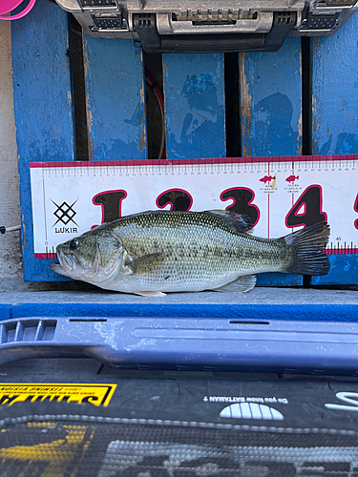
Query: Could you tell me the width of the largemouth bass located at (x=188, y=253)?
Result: 11.9 cm.
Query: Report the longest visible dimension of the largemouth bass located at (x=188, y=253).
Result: 41.5 cm.
